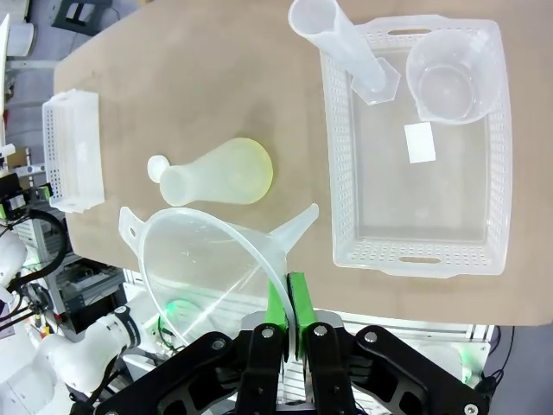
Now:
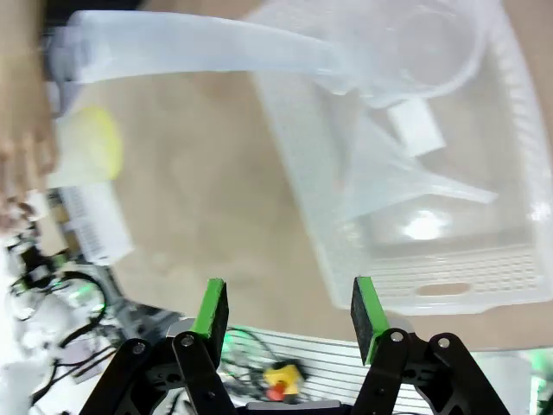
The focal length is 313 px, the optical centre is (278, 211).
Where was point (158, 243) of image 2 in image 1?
[139, 197]
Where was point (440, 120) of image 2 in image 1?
[437, 142]
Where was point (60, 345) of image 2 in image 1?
[6, 288]
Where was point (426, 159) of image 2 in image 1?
[420, 167]
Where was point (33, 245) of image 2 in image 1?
[13, 173]
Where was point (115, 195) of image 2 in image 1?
[100, 142]
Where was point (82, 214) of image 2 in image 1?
[53, 156]
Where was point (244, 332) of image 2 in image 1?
[191, 303]
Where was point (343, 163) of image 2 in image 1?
[356, 156]
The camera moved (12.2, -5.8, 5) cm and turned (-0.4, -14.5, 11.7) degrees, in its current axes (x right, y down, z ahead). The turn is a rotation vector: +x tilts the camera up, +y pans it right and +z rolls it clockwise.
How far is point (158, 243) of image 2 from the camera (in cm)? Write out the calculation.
Match in image 1: (139, 197)
Lens distortion: too large to triangulate
Depth by eye ≈ 63.0 cm
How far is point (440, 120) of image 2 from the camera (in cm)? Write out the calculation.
Match in image 1: (437, 142)
Lens distortion: too large to triangulate
Depth by eye ≈ 25.6 cm
